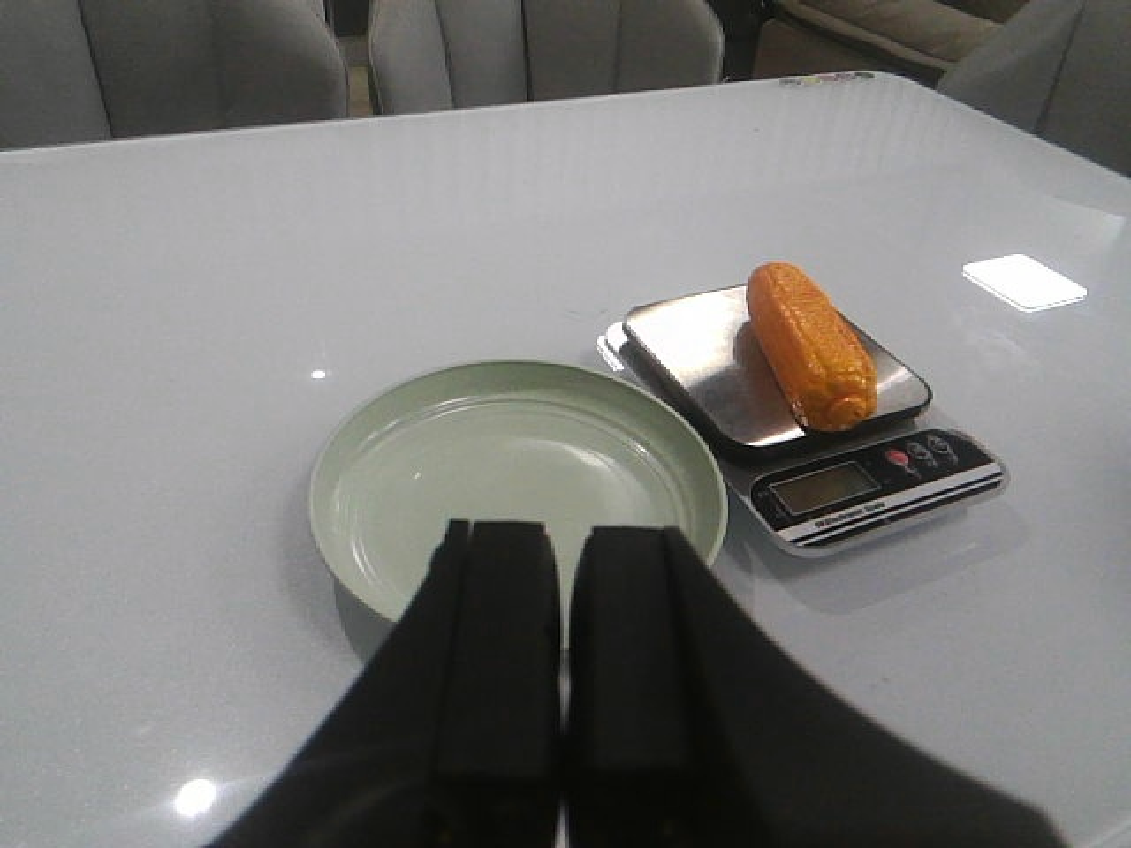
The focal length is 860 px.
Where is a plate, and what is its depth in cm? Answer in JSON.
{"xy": [568, 449], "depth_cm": 46.6}
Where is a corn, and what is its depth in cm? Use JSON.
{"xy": [822, 366], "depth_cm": 42.7}
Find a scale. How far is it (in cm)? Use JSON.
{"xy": [826, 493], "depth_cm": 42.8}
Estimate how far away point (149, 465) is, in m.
0.452
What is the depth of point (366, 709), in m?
0.077
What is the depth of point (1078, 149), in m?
1.046
